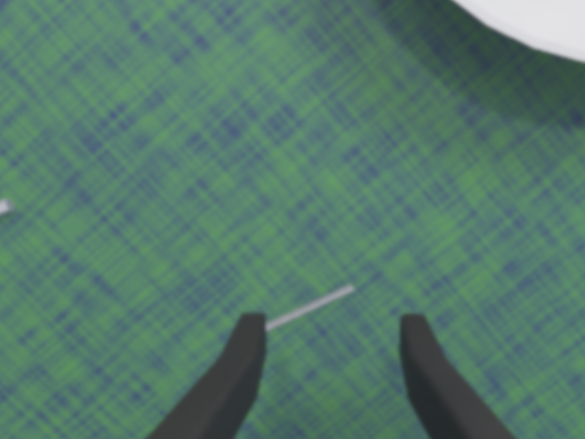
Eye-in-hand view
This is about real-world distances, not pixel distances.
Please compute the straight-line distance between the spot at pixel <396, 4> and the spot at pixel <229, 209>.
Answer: Approximately 10.3 centimetres.
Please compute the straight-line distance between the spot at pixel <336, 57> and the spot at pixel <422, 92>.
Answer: Approximately 3.6 centimetres.
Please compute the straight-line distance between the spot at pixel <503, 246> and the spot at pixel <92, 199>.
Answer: Approximately 16.7 centimetres.
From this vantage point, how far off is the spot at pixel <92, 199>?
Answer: About 23.2 centimetres from the camera.
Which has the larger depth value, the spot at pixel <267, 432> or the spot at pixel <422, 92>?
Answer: The spot at pixel <267, 432>, I'd say.
